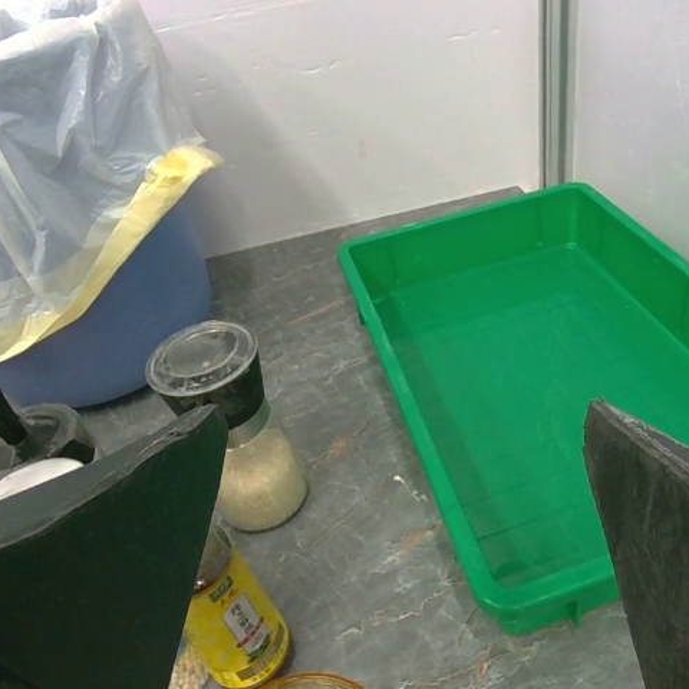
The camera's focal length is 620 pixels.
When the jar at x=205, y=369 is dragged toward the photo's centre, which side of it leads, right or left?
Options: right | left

right

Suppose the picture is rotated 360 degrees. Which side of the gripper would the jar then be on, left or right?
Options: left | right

left

